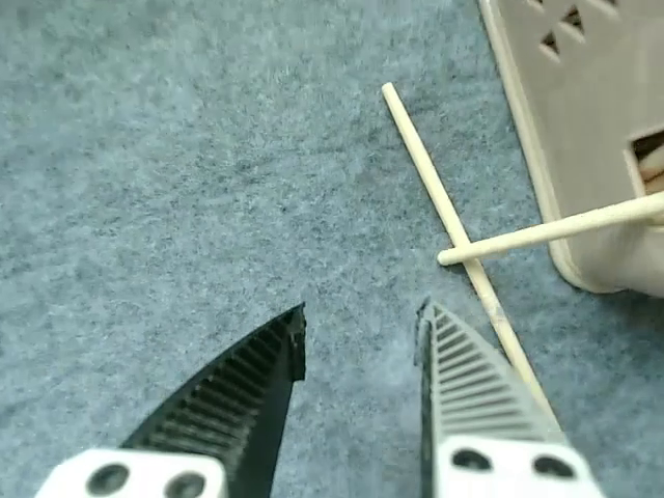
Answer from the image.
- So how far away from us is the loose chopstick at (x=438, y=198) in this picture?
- 6.6 inches.
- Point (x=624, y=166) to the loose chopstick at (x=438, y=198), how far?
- 2.4 inches.
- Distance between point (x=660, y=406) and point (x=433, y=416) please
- 5.0 inches.
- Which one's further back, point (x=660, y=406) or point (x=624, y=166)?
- Point (x=660, y=406).
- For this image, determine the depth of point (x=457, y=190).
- 6.7 inches.
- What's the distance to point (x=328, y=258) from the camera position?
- 6.7 inches.
